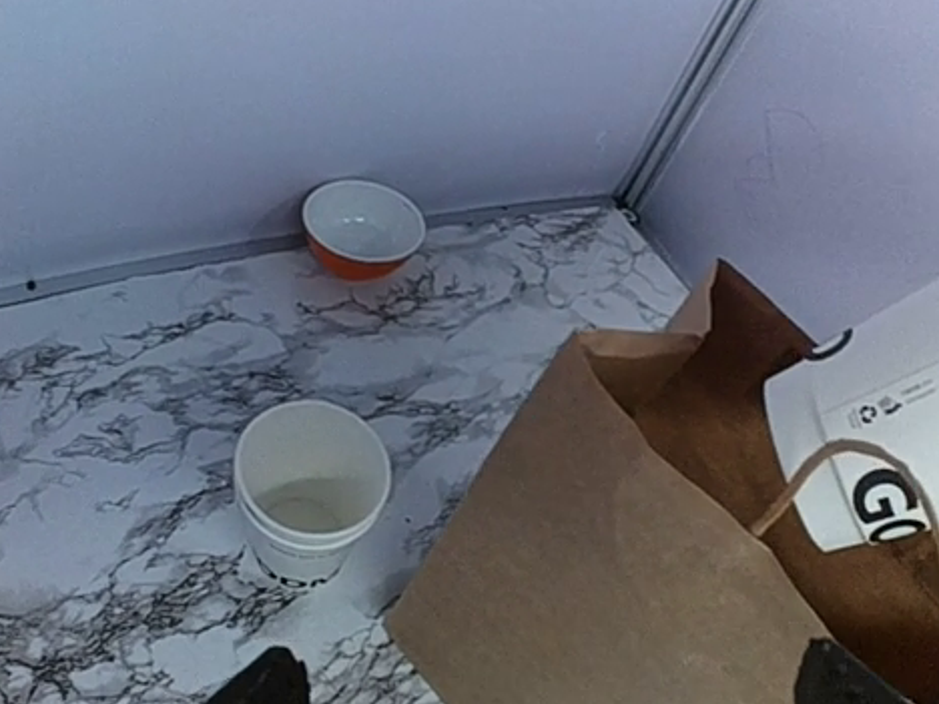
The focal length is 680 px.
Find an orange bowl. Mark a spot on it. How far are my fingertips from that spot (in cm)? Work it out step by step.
Where the fingertips would meet: at (550, 684), depth ≈ 9.3 cm
Orange bowl: at (364, 227), depth ≈ 65.1 cm
Ahead = object depth - fingertip depth = 65.1 - 9.3 = 55.8 cm
Right of the fingertips ≈ -17.9 cm
Down from the fingertips ≈ -15.7 cm
Distance = √(ahead² + right² + down²) = √(55.8² + (-17.9)² + (-15.7)²) = 60.7 cm
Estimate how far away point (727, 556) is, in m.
0.20
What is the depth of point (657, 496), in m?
0.21
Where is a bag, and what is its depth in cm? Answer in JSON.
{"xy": [596, 614], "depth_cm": 25.8}
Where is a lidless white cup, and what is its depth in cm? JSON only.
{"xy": [311, 464], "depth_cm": 39.8}
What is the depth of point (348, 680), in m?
0.39
